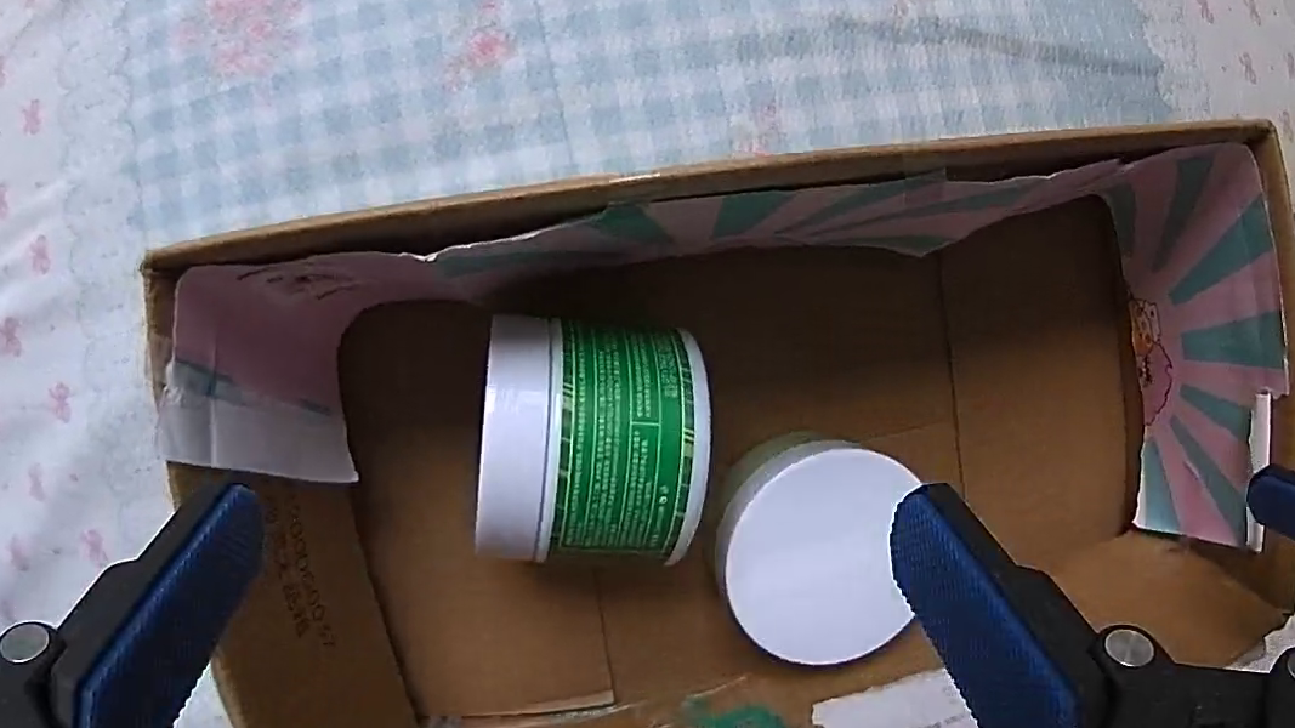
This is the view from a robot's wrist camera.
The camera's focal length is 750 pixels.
Give me the depth of the green label at (630, 427). Around 7 in
Can u tell how long the green label at (630, 427) is Around 2 in
I'd like the distance from the camera to the cardboard box at (455, 722). Around 9 in
